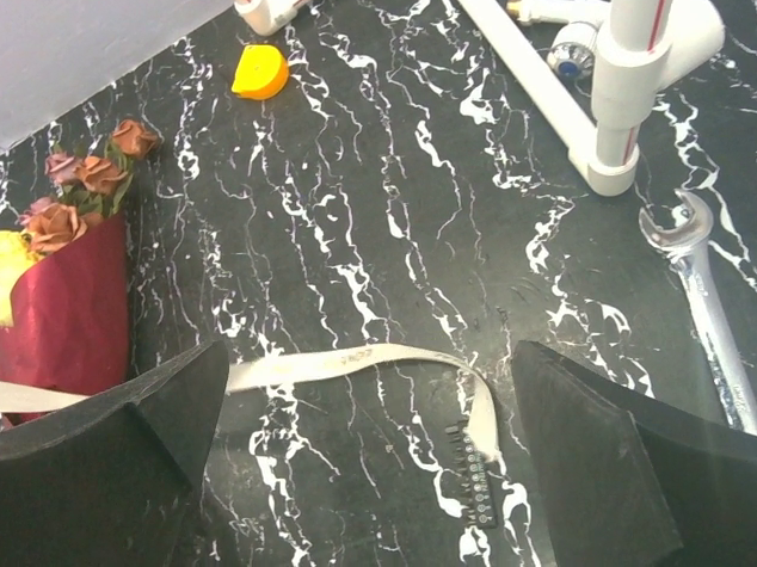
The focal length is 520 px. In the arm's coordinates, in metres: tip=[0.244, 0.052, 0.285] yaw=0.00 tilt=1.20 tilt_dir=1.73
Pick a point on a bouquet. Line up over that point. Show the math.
Bouquet: at (53, 262)
Spot straight below the gripper: (498, 404)
Error right in the picture: about -0.360 m
Error up in the picture: about 0.129 m
Picture right, in the arm's axes = (cos(yaw), sin(yaw)) = (cos(0.00), sin(0.00)) = (1.000, 0.000)
Picture up, in the arm's axes = (-sin(yaw), cos(yaw)) = (0.000, 1.000)
Move = error right * picture right + error up * picture up = -0.360 * (1.000, 0.000) + 0.129 * (0.000, 1.000) = (-0.360, 0.129) m
Goal = tip + move = (0.244, 0.052) + (-0.360, 0.129) = (-0.116, 0.181) m
Length of the move = sqrt((-0.360)^2 + 0.129^2) = 0.382 m
Lined up before the move (within 0.02 m)? 0.382 >= 0.02, so no
